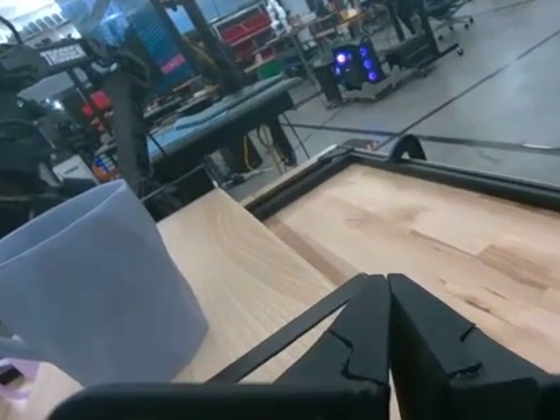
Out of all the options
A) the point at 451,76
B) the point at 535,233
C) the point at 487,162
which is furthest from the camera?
the point at 451,76

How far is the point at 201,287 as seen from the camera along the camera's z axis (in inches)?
12.70

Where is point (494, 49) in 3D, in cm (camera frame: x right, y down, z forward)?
(221.4, -166.7, 426.5)

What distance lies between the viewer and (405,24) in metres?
4.655

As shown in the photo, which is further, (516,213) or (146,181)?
(146,181)

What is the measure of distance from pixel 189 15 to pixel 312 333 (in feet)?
5.164

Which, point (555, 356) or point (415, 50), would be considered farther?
point (415, 50)

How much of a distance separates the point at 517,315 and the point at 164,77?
96.4cm

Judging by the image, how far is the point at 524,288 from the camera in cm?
35.7

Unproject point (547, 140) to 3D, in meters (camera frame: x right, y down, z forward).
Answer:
(1.511, -0.395, 2.295)

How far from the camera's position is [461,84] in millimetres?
3802

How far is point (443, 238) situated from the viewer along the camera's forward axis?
480mm

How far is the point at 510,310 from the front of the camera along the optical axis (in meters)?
0.344

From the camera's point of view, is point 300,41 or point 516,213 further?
point 300,41

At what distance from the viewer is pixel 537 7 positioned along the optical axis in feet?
15.593

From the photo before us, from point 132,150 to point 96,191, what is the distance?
49.4cm

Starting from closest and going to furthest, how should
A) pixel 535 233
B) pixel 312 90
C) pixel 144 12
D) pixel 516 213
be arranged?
pixel 535 233 → pixel 516 213 → pixel 144 12 → pixel 312 90

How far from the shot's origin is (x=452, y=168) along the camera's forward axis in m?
0.590

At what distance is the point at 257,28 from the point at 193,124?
4107 mm

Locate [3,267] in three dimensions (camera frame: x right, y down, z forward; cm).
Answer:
(-11.4, 2.4, 19.9)

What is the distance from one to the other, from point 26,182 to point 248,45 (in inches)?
189.09

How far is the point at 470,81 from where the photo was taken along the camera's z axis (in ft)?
12.329

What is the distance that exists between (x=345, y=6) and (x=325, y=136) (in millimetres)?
1579
